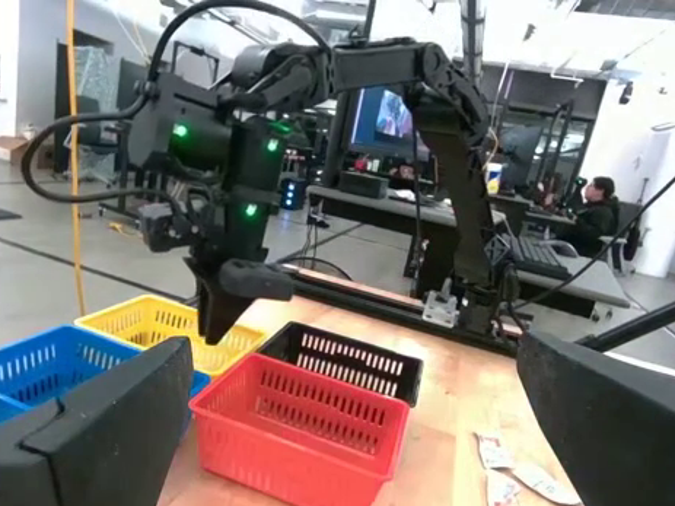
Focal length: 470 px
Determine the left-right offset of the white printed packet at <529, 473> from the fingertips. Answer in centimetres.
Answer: 19.3 to the right
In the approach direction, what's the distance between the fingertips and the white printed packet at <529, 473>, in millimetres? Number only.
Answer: 245
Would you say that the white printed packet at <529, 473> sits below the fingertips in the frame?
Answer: yes
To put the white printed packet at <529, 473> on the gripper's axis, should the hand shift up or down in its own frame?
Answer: down
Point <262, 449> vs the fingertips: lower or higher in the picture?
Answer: lower
